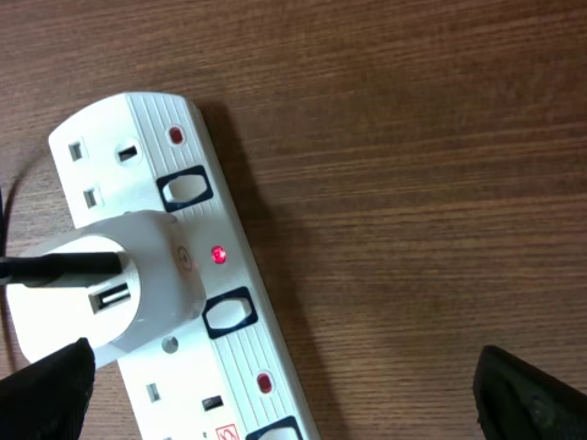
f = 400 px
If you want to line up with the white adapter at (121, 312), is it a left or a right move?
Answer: Left
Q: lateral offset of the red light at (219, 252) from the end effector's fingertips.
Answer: 2.8 centimeters left
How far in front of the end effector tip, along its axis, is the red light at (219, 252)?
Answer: 7.2 centimeters
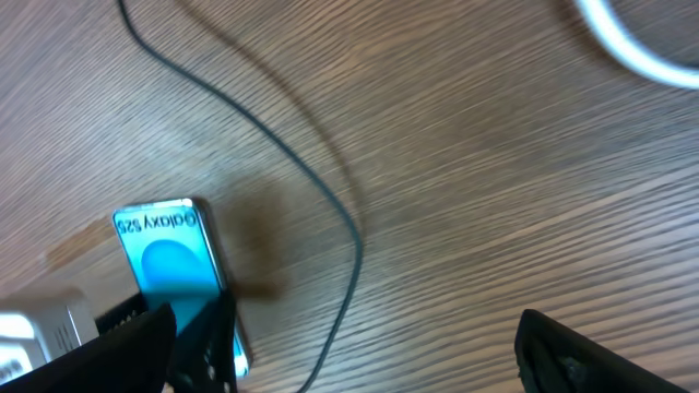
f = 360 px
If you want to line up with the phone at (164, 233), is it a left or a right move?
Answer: Left
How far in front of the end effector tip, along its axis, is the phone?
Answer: 13.7 centimeters
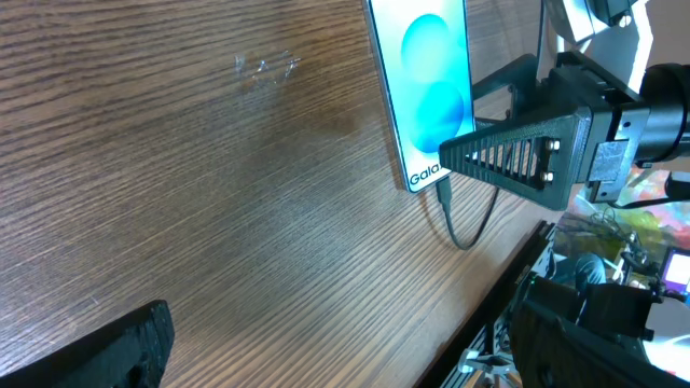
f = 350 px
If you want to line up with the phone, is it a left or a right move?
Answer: Right
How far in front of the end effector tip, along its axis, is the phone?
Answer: 16.7 centimeters
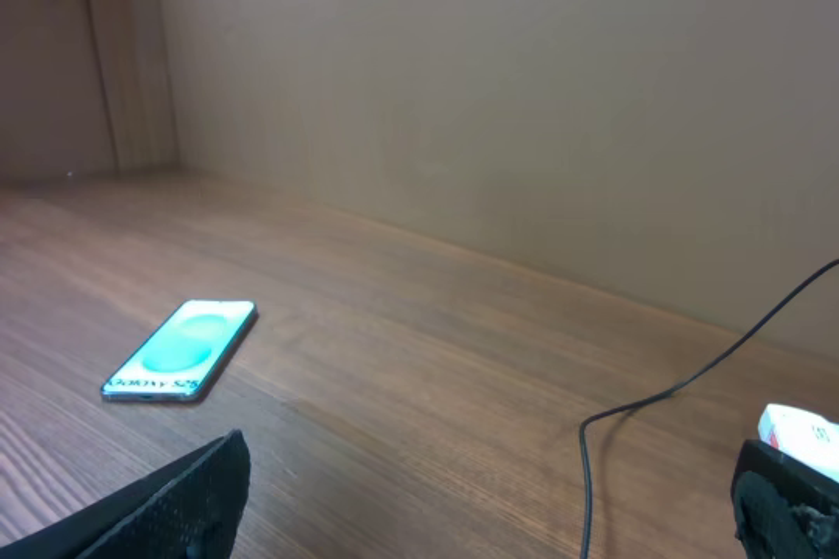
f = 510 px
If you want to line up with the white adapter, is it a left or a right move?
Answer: Right
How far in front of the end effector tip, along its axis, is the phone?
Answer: 24.6 centimeters
